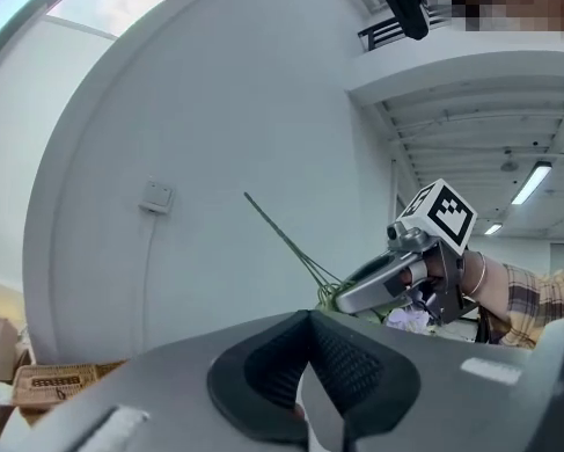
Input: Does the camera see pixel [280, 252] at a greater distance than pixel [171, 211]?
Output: yes
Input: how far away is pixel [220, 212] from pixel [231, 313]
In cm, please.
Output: 36.6 centimetres
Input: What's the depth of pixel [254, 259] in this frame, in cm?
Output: 66.7 centimetres
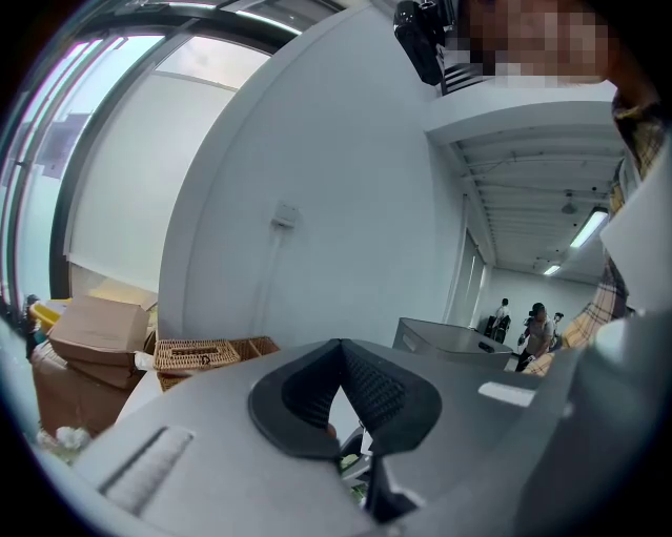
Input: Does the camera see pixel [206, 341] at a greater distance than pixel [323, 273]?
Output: no
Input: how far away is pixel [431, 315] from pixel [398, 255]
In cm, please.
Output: 90.4 centimetres
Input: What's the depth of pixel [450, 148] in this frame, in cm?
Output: 103.8 centimetres
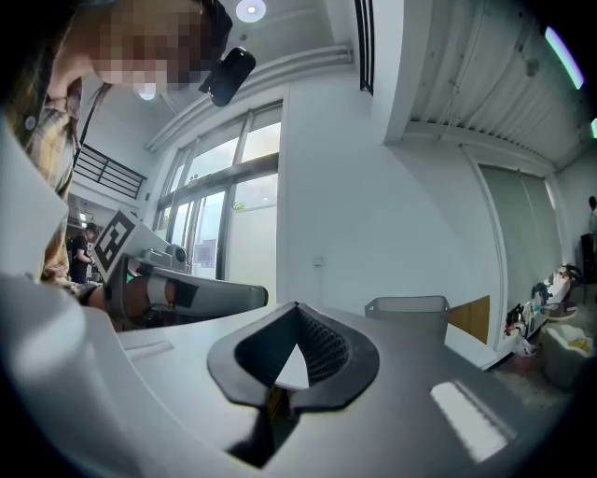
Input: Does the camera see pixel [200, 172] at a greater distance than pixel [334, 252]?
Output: yes
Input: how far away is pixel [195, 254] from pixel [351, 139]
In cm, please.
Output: 271.4 centimetres
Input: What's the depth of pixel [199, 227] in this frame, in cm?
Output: 208.7 centimetres
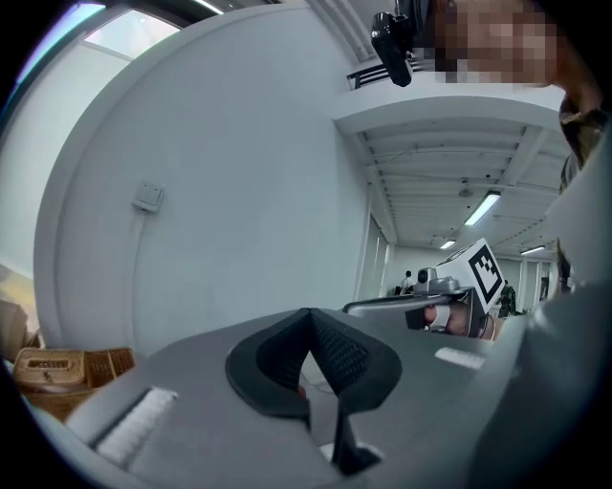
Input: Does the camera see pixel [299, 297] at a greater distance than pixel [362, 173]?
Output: no
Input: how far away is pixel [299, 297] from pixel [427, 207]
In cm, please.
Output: 296.6 centimetres
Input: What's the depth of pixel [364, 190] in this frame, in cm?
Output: 179.1 centimetres
